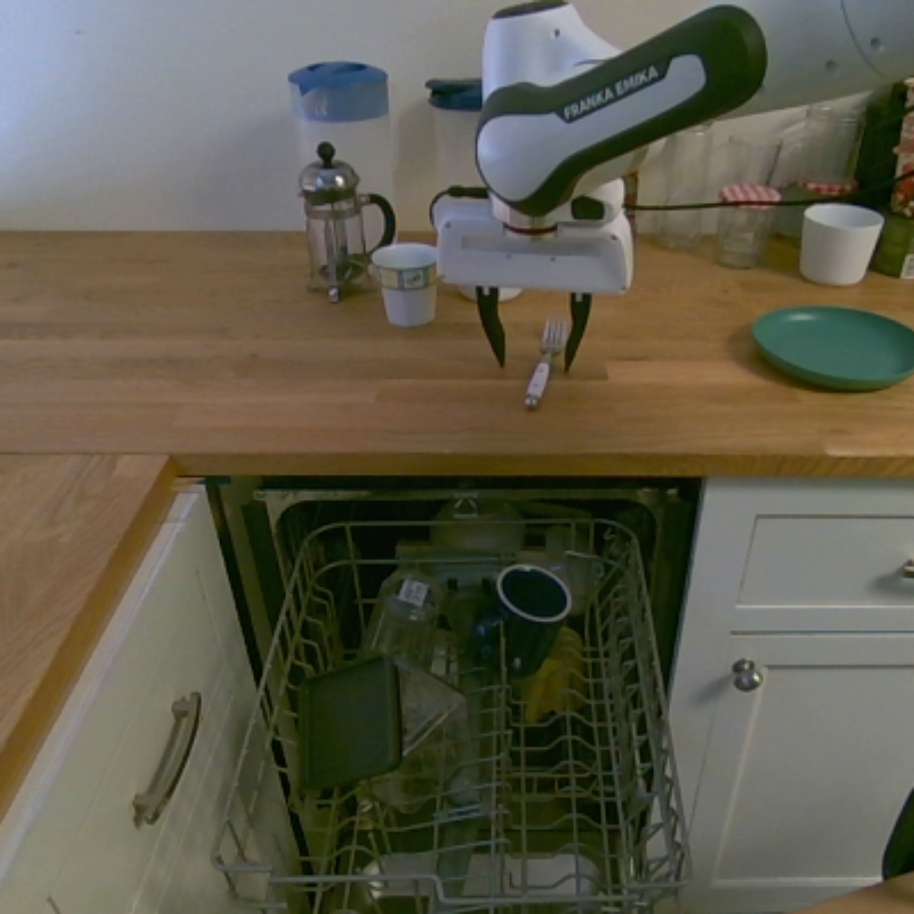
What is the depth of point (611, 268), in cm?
89.2
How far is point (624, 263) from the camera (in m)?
0.882
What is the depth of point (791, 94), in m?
0.596
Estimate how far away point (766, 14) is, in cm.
56.7
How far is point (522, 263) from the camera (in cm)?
91.2
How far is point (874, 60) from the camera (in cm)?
56.3
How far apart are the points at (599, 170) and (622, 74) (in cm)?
11.0
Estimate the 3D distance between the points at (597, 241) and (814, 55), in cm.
32.6
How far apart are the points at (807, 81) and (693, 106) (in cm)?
7.2
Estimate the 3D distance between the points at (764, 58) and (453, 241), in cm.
40.0
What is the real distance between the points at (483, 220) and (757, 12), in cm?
36.9
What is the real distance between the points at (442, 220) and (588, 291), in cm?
16.2
